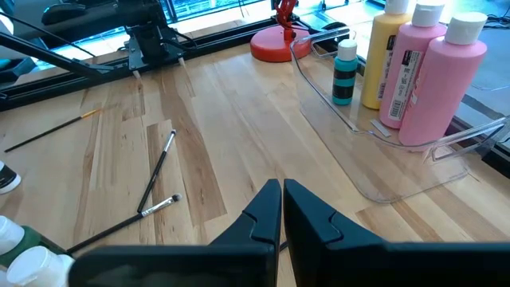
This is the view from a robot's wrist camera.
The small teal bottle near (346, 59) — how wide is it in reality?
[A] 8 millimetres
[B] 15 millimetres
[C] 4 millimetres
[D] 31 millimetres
D
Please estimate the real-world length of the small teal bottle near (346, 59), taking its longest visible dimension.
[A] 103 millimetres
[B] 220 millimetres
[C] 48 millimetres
A
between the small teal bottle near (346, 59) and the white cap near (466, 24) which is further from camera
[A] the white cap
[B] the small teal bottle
B
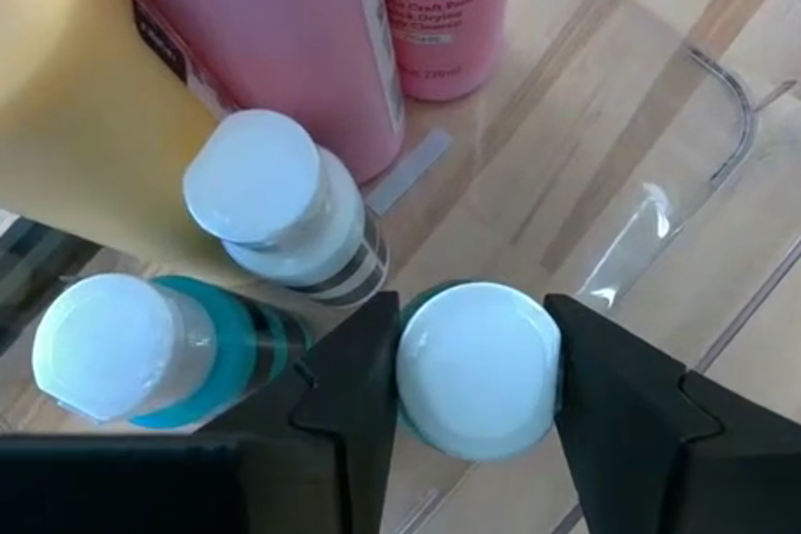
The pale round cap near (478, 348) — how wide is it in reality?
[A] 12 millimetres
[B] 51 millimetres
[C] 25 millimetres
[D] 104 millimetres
C
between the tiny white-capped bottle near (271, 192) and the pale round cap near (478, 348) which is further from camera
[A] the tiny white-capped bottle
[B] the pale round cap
A
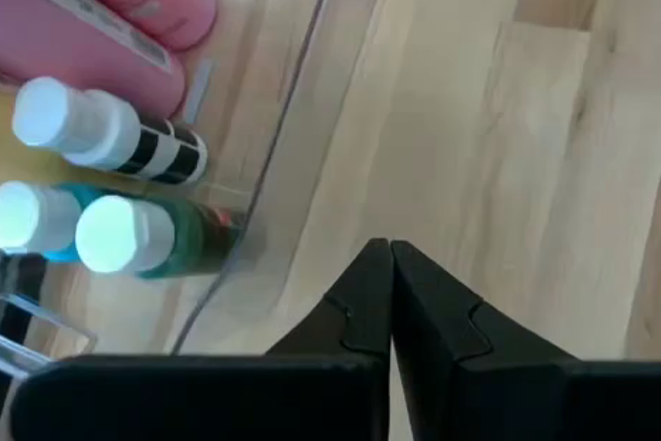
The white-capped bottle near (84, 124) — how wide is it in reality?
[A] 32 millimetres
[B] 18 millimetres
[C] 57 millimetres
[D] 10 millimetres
A
